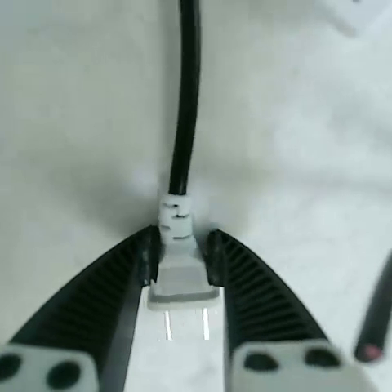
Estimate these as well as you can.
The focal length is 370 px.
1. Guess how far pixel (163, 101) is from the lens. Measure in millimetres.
Roughly 112 millimetres from the viewpoint.
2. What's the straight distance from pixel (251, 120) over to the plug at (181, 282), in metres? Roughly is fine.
I get 0.06 metres.
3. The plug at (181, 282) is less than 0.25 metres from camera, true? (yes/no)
yes
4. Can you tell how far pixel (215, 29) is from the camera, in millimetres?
Around 103 millimetres.
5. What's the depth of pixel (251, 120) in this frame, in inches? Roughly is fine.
Roughly 5 inches.
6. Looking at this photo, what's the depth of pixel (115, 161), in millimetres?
Close to 121 millimetres.
